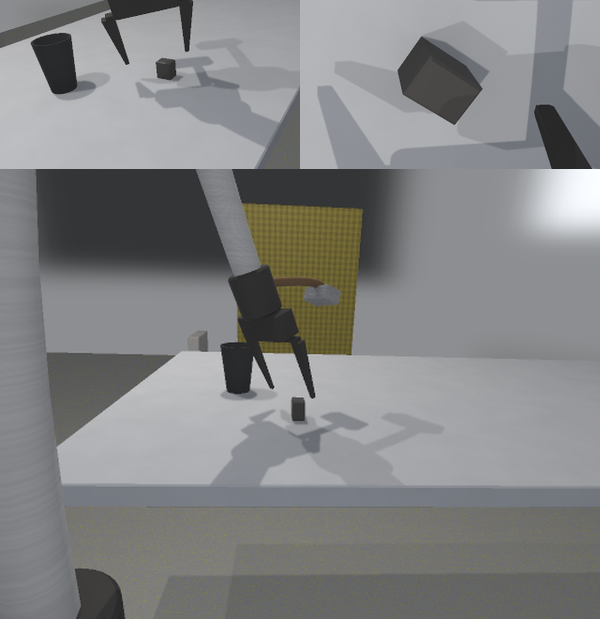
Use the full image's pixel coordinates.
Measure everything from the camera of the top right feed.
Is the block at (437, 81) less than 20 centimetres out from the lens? Yep
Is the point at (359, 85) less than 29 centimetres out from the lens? Yep
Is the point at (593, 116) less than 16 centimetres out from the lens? Nope
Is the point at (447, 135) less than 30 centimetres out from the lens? Yep
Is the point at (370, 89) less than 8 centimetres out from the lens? Nope
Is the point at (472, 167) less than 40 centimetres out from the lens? Yep
